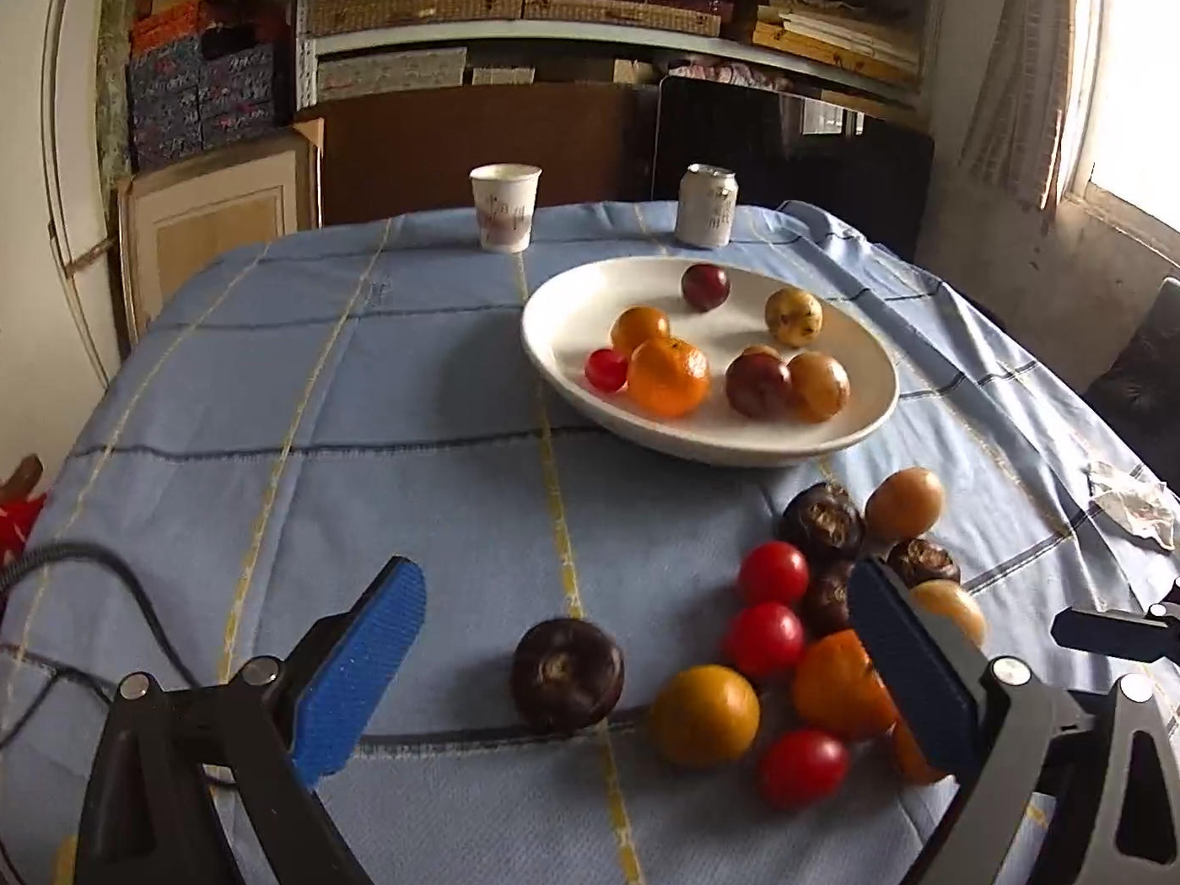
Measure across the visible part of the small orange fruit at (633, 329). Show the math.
True span ≈ 3.9 cm
Edge pixels: (611, 340), (665, 314)
Apparent span = √((665 - 611)² + (340 - 314)²) = 60 px
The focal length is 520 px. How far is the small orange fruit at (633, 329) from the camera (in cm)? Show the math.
Depth = focal length · true span / apparent span = 520 · 3.9 / 60 = 33.8 cm
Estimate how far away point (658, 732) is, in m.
0.148
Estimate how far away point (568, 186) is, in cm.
125.0
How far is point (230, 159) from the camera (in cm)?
88.0
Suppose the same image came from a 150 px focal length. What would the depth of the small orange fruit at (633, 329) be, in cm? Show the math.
Depth = focal length · true span / apparent span = 150 · 3.9 / 60 = 9.8 cm
